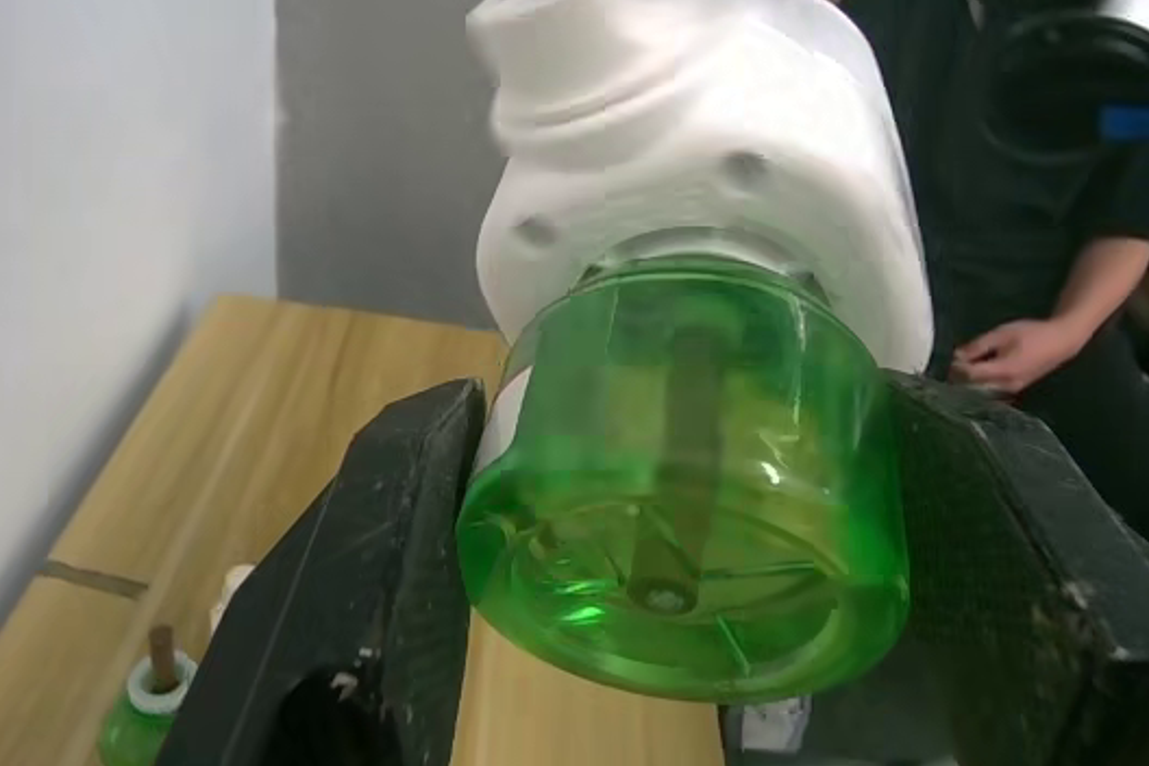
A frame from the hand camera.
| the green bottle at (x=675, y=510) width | 4 cm |
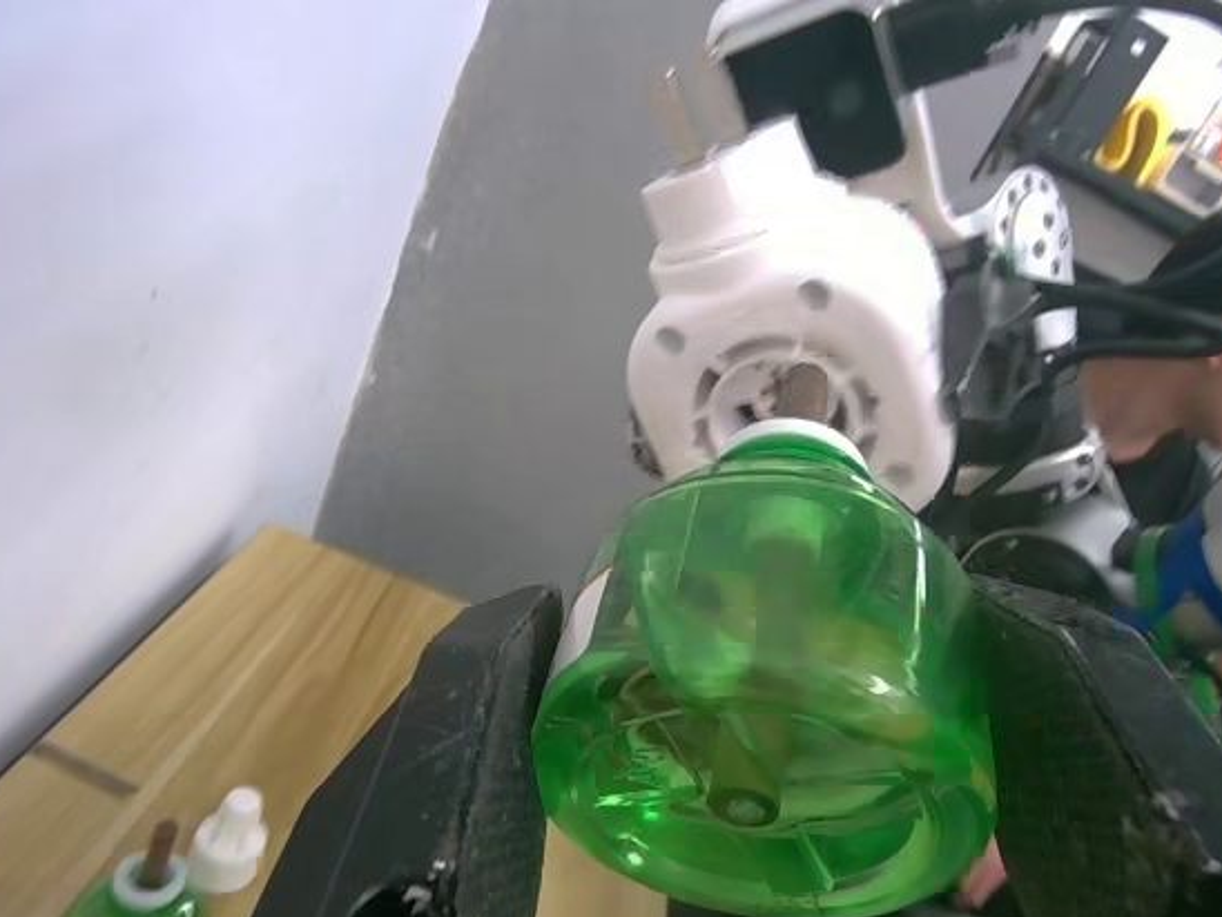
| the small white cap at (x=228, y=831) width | 3 cm |
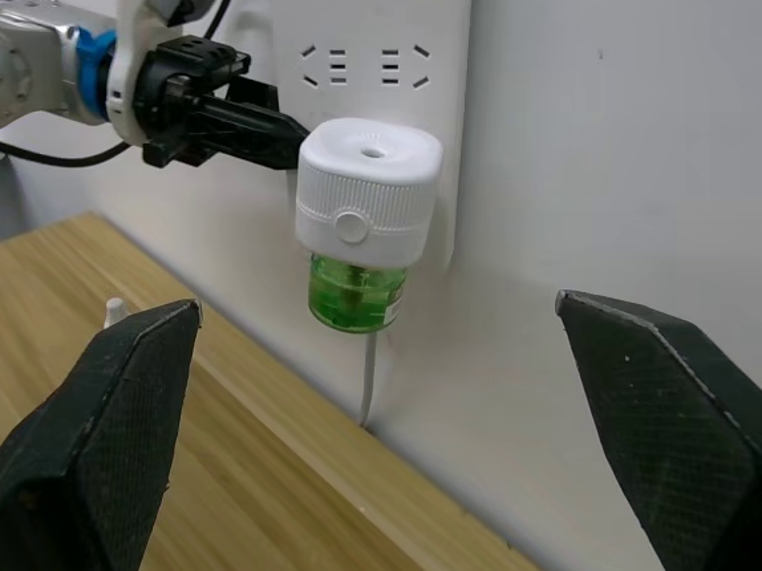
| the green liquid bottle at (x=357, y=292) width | 4 cm |
